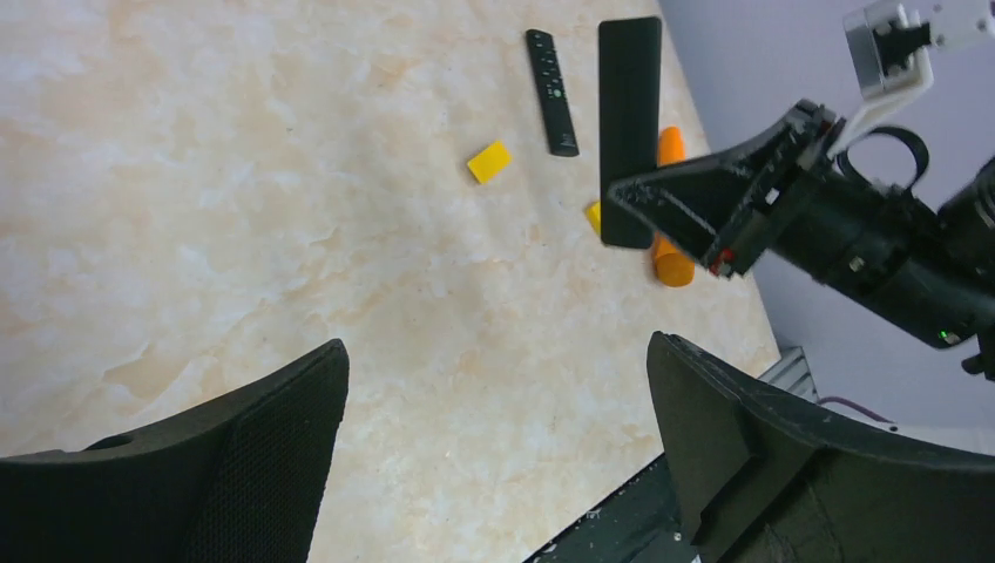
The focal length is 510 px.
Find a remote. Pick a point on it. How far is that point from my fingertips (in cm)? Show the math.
Where the fingertips would meet: at (505, 347), depth ≈ 14.9 cm
Remote: at (561, 137), depth ≈ 56.8 cm
Forward = object depth - fingertip depth = 56.8 - 14.9 = 41.9 cm
Right of the fingertips ≈ 6.2 cm
Down from the fingertips ≈ -18.1 cm
Total distance = √(forward² + right² + down²) = √(41.9² + 6.2² + (-18.1)²) = 46.1 cm
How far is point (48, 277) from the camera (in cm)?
28.8
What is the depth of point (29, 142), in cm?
29.6
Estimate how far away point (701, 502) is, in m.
0.11
